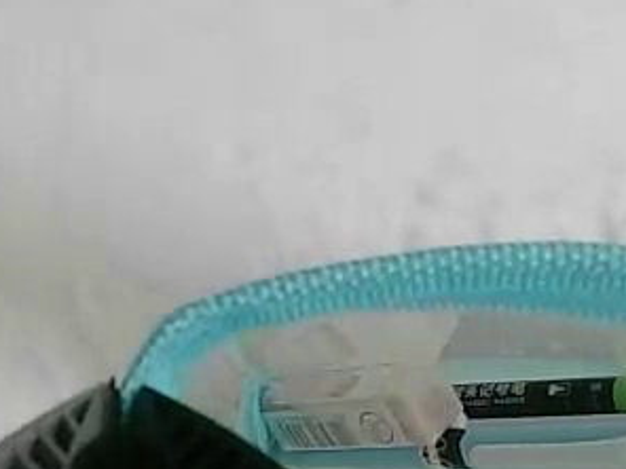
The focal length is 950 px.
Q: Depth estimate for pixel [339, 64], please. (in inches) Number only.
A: 11.9
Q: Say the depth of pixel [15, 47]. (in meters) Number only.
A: 0.297
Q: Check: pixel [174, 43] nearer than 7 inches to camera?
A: no
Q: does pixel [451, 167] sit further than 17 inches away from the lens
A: no
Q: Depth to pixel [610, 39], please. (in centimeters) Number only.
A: 30.7
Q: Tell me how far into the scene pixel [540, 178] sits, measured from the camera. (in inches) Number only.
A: 11.9
